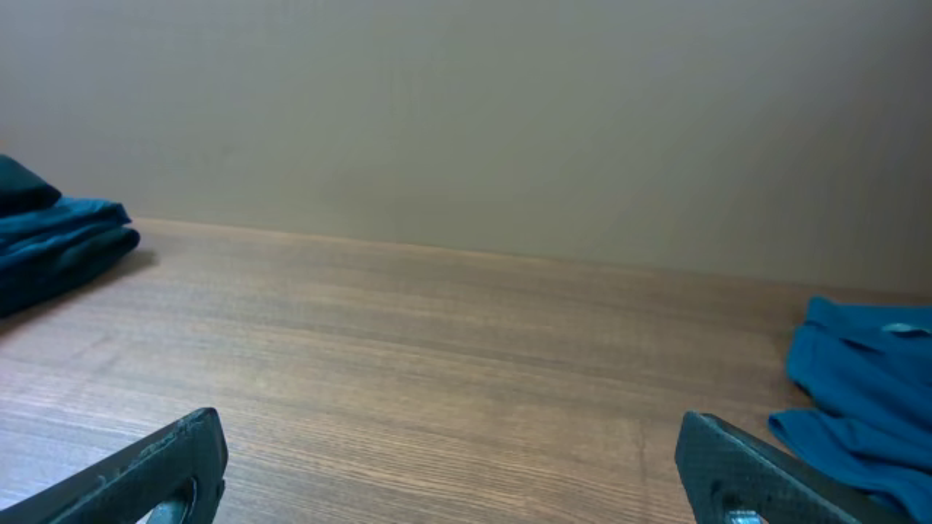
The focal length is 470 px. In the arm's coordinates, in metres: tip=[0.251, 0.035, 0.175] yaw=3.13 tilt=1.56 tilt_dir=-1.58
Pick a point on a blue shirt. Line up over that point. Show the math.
Blue shirt: pixel (867, 380)
Going straight down, the gripper lands: below the image
Offset right in the image ≈ 0.326 m
Offset up in the image ≈ 0.227 m
Image right, in the arm's axes = (cos(yaw), sin(yaw)) = (cos(3.13), sin(3.13)) = (-1.000, 0.012)
Image up, in the arm's axes = (-sin(yaw), cos(yaw)) = (-0.012, -1.000)
Move = offset right * image right + offset up * image up = 0.326 * (-1.000, 0.012) + 0.227 * (-0.012, -1.000) = (-0.329, -0.223) m
New position = tip + move = (0.251, 0.035) + (-0.329, -0.223) = (-0.078, -0.188) m
Length of the move = sqrt((-0.329)^2 + (-0.223)^2) = 0.397 m
Lined up before moving (within 0.02 m)? 0.397 >= 0.02, so no
